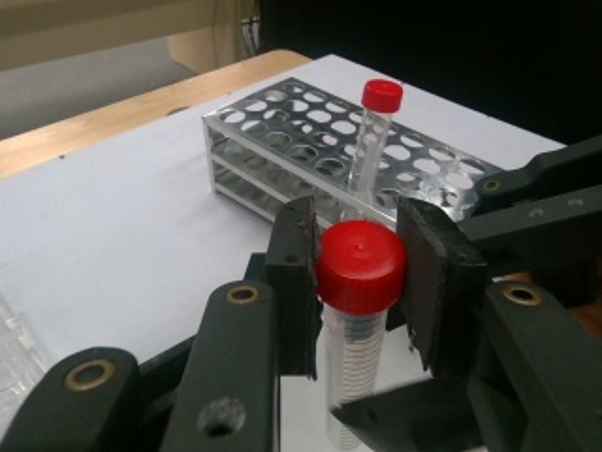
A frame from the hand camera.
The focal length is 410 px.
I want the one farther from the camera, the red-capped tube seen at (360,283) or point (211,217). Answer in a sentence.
In this photo, of the red-capped tube seen at (360,283) and point (211,217), the more distant one is point (211,217).
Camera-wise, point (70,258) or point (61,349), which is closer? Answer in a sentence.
For point (70,258) versus point (61,349), closer to the camera is point (61,349).
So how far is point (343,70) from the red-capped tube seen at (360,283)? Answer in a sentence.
As the crow flies, point (343,70) to the red-capped tube seen at (360,283) is 52.0 centimetres.
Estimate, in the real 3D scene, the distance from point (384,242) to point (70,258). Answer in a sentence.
A straight line from point (384,242) to point (70,258) would be 26.6 centimetres long.
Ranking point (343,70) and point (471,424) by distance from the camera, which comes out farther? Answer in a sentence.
Between point (343,70) and point (471,424), the object deeper in the scene is point (343,70).
